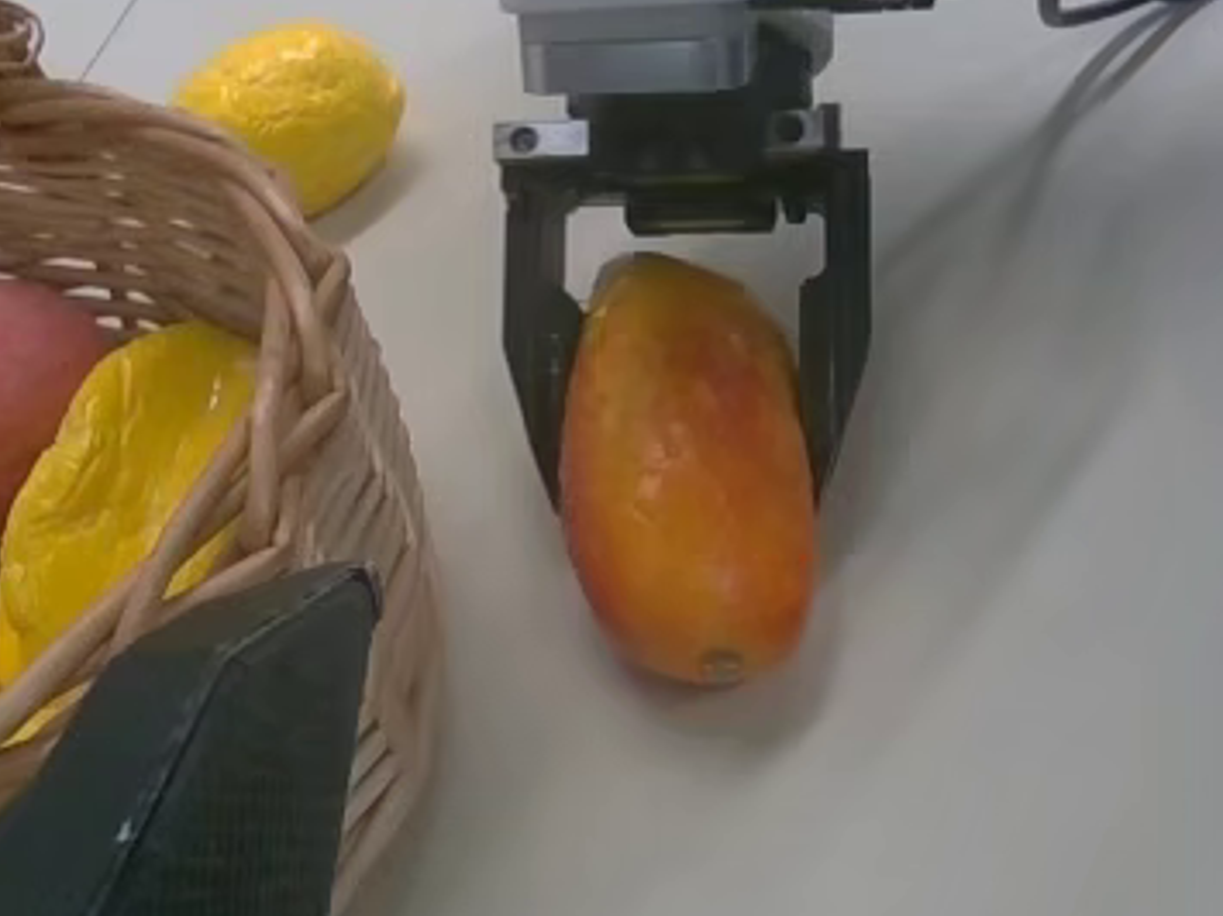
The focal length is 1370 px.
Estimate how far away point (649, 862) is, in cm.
27.7
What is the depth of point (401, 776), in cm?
27.8
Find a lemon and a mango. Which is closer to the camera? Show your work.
Lemon: pixel (301, 94), depth ~ 39.0 cm
Mango: pixel (683, 466), depth ~ 27.9 cm
Comparison: 27.9 < 39.0
Closer to the camera: mango
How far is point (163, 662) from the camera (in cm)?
7.7
